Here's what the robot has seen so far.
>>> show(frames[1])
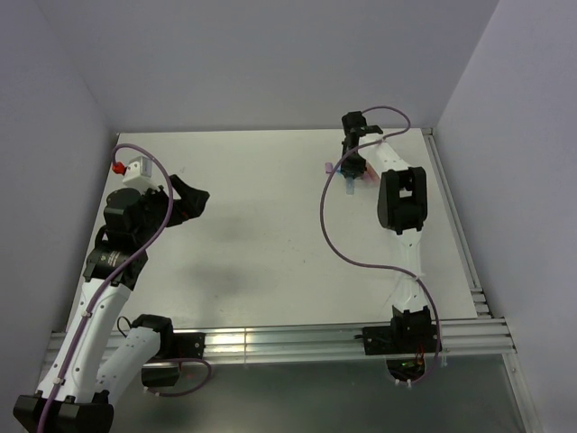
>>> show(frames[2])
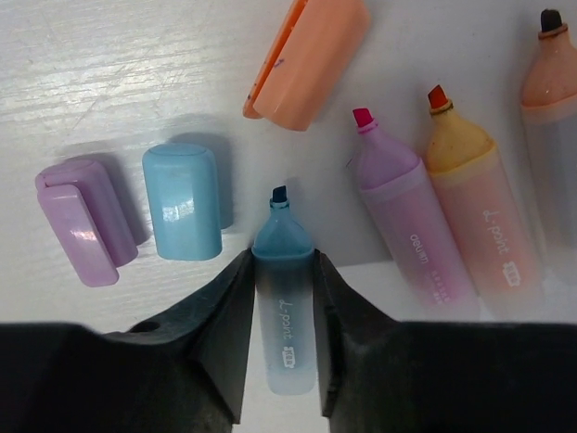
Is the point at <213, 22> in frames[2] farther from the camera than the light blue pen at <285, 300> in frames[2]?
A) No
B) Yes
A
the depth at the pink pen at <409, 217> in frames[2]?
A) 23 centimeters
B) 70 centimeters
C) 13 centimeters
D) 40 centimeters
C
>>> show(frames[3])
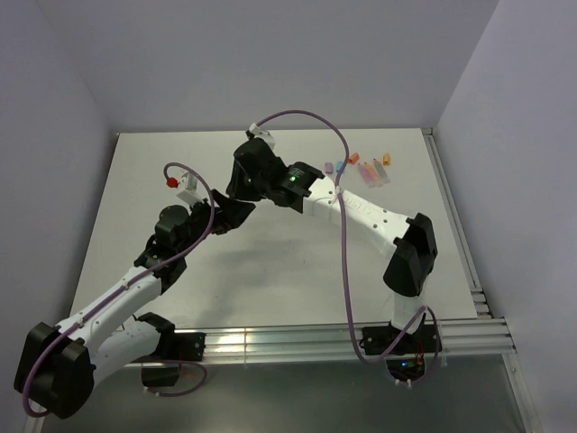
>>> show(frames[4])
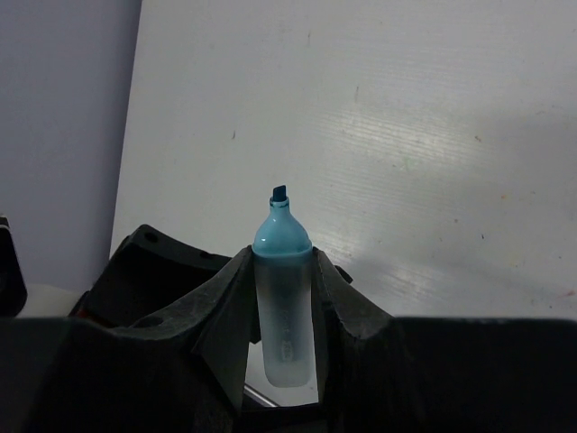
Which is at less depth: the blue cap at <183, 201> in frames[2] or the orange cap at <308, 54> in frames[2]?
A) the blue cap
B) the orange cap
B
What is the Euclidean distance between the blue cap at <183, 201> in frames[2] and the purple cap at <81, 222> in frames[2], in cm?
4 centimeters.
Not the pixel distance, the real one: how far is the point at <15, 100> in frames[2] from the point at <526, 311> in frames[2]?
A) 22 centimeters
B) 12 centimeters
A
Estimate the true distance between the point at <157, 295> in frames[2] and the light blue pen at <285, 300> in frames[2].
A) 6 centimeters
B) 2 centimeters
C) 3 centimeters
A
